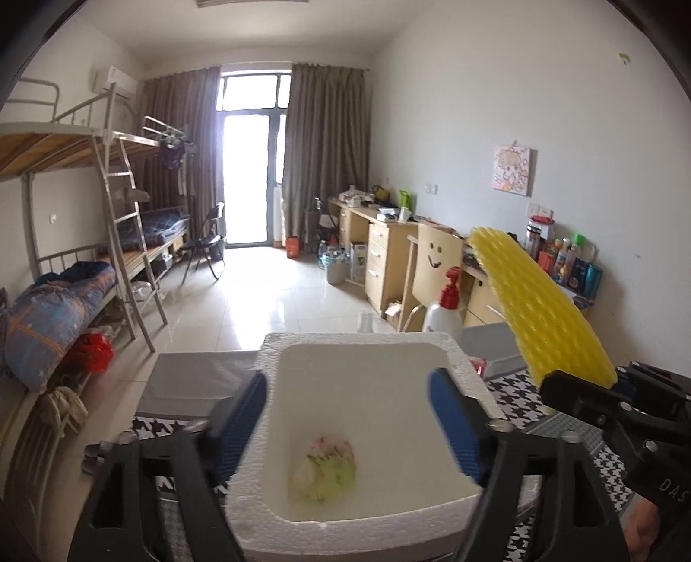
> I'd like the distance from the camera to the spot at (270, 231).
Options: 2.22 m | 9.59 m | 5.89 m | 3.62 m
3.62 m
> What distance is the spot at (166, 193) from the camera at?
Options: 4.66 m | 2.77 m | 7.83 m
2.77 m
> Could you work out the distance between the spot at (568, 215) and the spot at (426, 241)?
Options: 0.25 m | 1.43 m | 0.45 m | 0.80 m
0.80 m
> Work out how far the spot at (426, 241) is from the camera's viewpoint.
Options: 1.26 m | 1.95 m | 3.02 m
1.26 m
